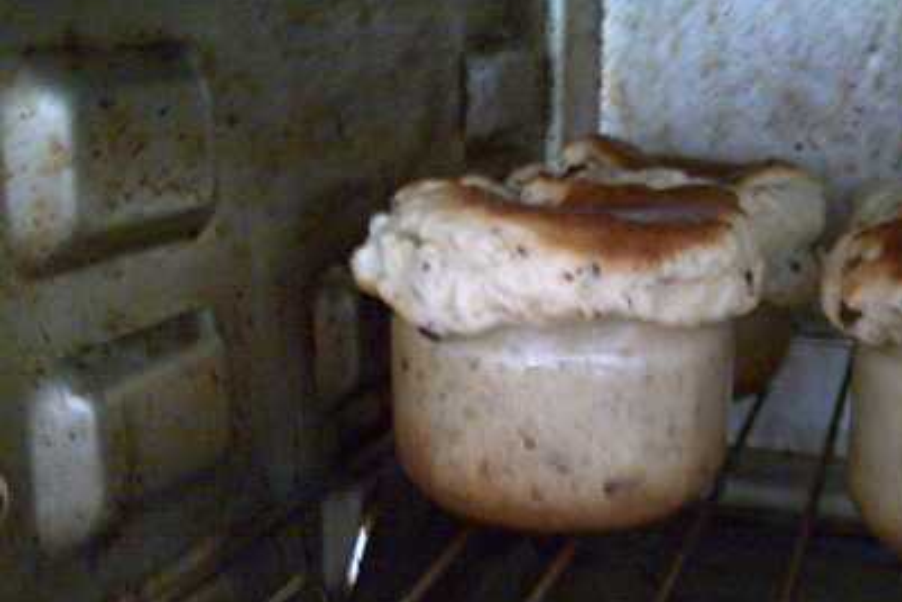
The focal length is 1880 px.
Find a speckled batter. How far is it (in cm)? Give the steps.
Position in the image: (564, 421)
Endpoints: (398, 425), (725, 416)
Size in pixels = sqrt((725 - 398)**2 + (425 - 416)**2) = 327 px
Actual size ~ 8.9 cm
Depth = focal length * actual size / size in pixels = 1880 * 8.9 / 327 = 51.2 cm
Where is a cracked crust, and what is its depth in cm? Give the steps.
Position in the image: (559, 259)
Endpoints: (353, 259), (761, 263)
Size in pixels = sqrt((761 - 353)**2 + (263 - 259)**2) = 408 px
Actual size ~ 10.7 cm
Depth = focal length * actual size / size in pixels = 1880 * 10.7 / 408 = 49.3 cm
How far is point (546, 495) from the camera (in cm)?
50.8
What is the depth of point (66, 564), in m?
0.447
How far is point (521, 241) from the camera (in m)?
0.482
